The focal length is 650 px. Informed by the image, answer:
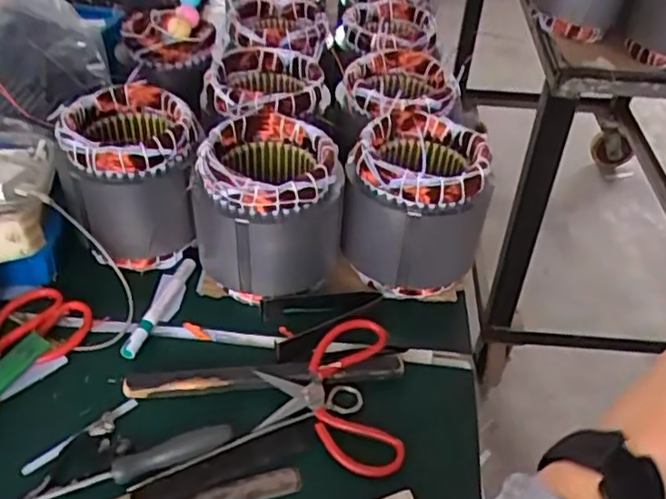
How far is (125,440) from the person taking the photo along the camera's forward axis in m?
0.57

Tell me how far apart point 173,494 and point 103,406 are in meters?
0.12

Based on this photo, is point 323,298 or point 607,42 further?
point 607,42

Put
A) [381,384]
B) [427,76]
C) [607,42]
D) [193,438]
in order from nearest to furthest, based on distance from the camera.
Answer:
[193,438]
[381,384]
[427,76]
[607,42]

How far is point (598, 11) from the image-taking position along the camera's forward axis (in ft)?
3.58

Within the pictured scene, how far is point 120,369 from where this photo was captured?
0.62 metres

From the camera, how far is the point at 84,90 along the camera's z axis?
737 mm

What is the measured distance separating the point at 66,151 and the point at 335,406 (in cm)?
35.4

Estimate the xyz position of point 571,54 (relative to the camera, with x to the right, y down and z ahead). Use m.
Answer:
(0.384, -0.313, 1.050)

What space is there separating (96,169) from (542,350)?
3.573 feet

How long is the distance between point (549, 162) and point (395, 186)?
656mm

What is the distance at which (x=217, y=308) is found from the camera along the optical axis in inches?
27.45

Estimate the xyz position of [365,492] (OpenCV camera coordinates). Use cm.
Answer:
(2.8, 21.1, 56.6)

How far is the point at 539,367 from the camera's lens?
4.677 ft

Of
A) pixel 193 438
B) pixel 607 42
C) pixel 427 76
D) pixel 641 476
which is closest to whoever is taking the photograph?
pixel 641 476

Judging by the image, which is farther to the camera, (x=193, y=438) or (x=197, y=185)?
(x=197, y=185)

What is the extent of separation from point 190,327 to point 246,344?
0.06 m

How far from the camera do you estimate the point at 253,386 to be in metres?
0.62

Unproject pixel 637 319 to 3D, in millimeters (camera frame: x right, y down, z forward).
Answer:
(874, 202, 1878)

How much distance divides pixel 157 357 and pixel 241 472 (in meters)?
0.14

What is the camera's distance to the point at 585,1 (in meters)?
1.10

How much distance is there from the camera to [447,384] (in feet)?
2.14

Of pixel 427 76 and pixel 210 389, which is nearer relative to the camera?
pixel 210 389
